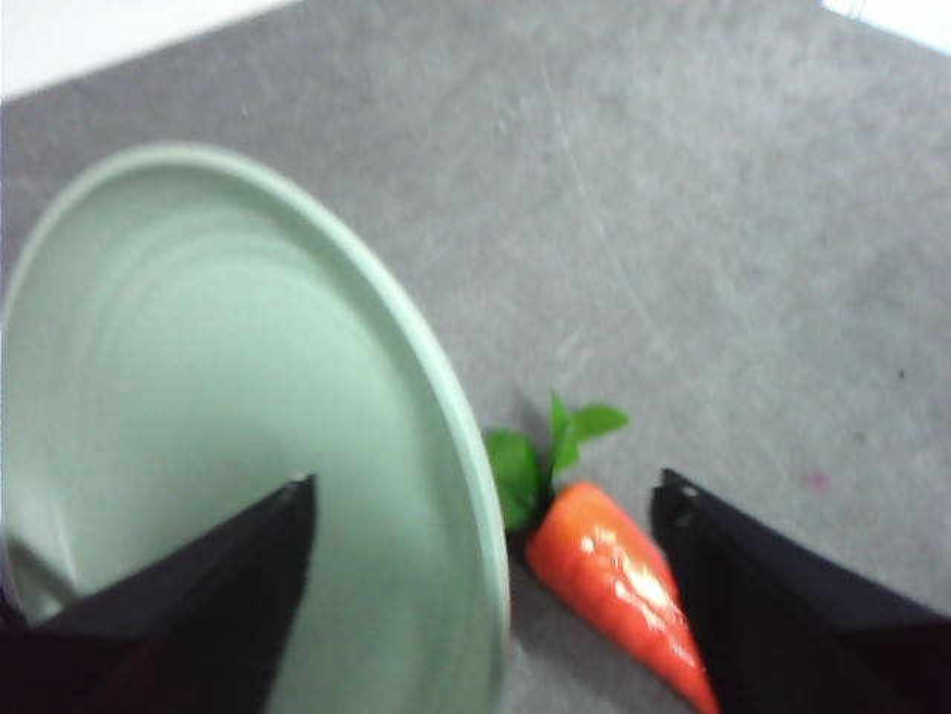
Considering only the image's vertical axis, the way the carrot seen at (609,573) lies from the green plate seen at (222,433) is down.
From the jaws, the green plate seen at (222,433) is off to the left as seen in the photo.
Left/right direction to push the carrot seen at (609,573) to the green plate seen at (222,433): left.
